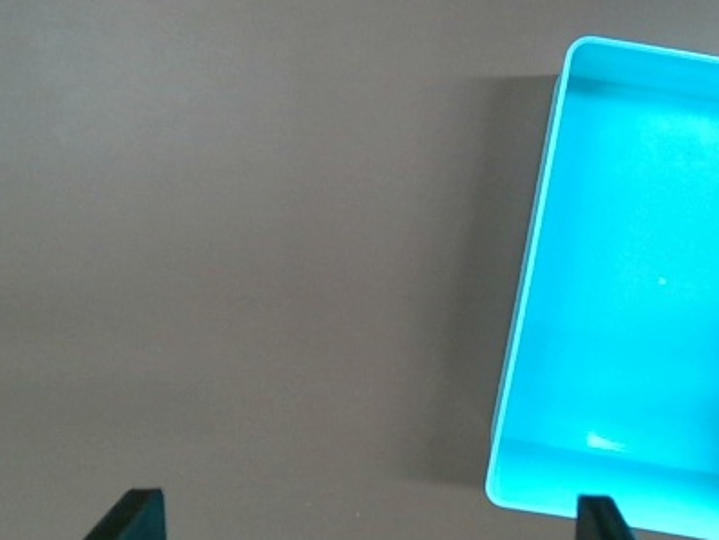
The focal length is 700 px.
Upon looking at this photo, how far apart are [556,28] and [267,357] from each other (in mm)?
352

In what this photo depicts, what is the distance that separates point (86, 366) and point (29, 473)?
0.112 meters

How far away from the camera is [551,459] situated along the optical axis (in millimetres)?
556

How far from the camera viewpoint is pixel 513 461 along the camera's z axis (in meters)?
0.546

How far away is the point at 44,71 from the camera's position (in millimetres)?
580

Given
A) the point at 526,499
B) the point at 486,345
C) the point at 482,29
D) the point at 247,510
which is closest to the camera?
the point at 526,499

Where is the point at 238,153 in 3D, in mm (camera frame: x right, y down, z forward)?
(-96, -94, 570)

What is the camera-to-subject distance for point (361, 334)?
1.904 feet

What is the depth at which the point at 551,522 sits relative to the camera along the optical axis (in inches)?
23.02

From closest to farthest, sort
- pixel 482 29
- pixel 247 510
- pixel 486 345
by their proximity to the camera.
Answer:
pixel 482 29 → pixel 486 345 → pixel 247 510

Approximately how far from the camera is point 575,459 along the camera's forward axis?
0.560 m

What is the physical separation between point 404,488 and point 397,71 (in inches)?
13.54

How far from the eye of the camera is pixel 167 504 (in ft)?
2.049

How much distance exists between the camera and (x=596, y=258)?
21.50 inches

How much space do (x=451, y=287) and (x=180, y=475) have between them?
0.285 meters

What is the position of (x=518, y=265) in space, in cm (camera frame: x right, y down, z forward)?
(12.8, -0.4, 55.6)

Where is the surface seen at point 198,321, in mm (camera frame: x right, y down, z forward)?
(-132, 43, 596)

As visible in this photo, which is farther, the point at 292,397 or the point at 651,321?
the point at 292,397

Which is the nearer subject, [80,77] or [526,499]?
[526,499]

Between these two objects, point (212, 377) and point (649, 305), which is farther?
point (212, 377)

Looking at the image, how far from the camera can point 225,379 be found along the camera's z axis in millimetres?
601

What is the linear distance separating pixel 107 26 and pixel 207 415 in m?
0.326

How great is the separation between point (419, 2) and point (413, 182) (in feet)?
0.454
